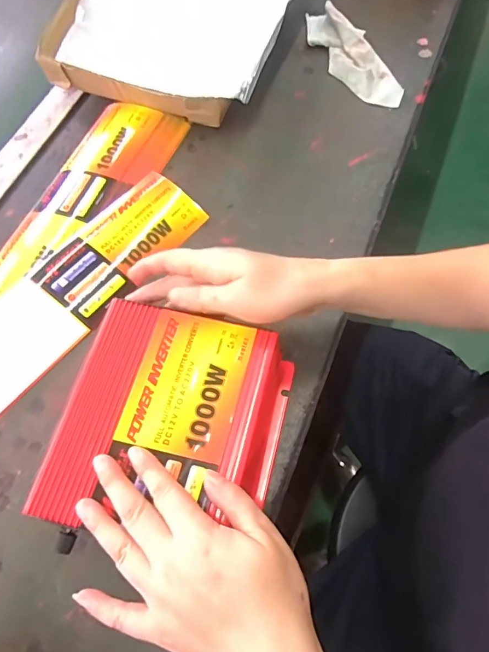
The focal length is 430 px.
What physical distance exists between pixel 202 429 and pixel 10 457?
188mm

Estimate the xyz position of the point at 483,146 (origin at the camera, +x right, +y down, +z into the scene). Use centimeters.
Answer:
(76.6, -57.3, 132.7)

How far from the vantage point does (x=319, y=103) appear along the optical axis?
0.519m

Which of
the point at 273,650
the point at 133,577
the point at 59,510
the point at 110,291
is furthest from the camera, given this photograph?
the point at 110,291

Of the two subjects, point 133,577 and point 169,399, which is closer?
point 133,577

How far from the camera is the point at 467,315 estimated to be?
0.339 m

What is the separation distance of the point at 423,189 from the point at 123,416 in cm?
124.7

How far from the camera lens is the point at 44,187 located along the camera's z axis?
1.636ft

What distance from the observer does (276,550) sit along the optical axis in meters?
0.266

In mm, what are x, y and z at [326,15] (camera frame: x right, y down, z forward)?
(110, -402, 561)

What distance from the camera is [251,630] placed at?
0.805ft

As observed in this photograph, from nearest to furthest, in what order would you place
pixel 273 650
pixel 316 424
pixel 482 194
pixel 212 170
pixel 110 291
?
pixel 273 650
pixel 110 291
pixel 212 170
pixel 316 424
pixel 482 194

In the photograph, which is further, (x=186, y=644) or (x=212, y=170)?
(x=212, y=170)

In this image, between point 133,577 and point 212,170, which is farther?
point 212,170

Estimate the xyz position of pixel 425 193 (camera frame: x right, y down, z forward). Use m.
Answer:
(0.556, -0.402, 1.283)

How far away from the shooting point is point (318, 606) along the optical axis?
1.719 feet

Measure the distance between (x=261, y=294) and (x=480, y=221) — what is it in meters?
1.221

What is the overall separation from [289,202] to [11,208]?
0.978 ft

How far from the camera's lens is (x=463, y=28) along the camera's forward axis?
1.524 metres

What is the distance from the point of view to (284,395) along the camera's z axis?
1.276 feet

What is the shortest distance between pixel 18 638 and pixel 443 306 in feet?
1.341

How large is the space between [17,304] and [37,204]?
0.122 meters

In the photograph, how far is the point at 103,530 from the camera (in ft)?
0.949
